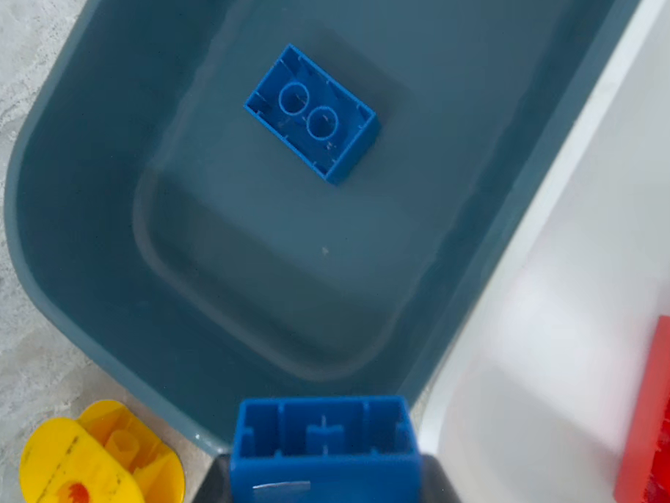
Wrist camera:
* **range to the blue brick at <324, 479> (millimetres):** 83
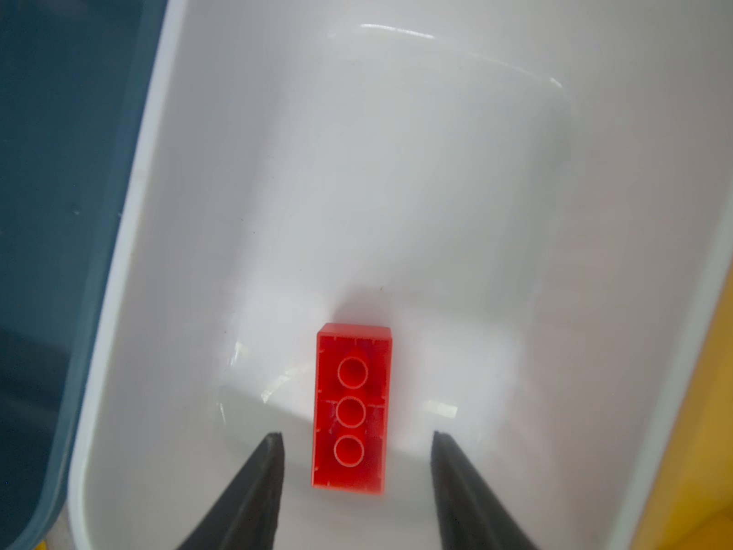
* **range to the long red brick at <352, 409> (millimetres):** 131
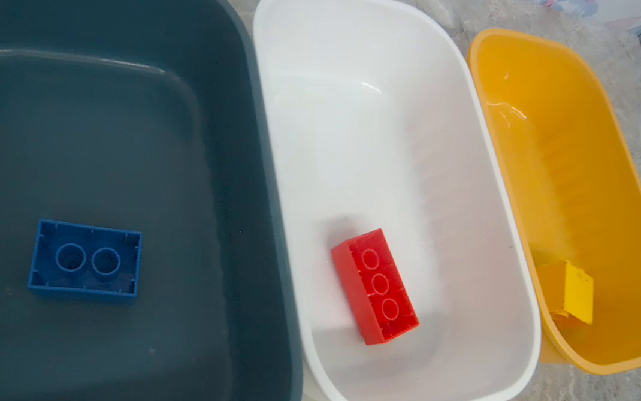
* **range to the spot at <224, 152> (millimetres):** 240
